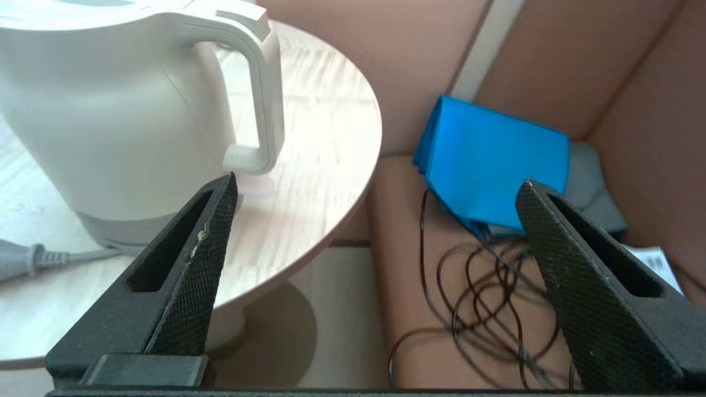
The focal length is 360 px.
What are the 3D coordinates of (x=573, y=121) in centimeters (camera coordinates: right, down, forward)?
(49.3, -17.8, 79.3)

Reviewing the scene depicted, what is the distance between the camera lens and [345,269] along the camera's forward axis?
1.05m

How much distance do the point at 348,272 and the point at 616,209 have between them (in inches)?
26.46

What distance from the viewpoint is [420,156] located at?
82.0 cm

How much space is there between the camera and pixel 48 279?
0.28 m

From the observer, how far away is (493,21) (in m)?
0.67

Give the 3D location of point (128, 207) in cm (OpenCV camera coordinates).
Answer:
(-15.4, 0.5, 24.2)

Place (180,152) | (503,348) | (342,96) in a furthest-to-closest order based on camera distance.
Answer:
(503,348) > (342,96) > (180,152)

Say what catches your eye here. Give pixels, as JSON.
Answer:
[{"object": "grey power cord", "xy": [38, 258]}]

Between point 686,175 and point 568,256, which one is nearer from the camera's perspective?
point 568,256

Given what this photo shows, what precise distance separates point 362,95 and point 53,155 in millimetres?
353

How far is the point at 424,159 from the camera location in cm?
79.4

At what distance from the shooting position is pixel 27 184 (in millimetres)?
345

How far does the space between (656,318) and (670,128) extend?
778mm

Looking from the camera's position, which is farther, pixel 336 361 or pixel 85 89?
pixel 336 361

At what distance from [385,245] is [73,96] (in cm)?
56.2

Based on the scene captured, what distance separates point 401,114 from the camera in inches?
34.09

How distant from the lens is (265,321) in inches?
37.75
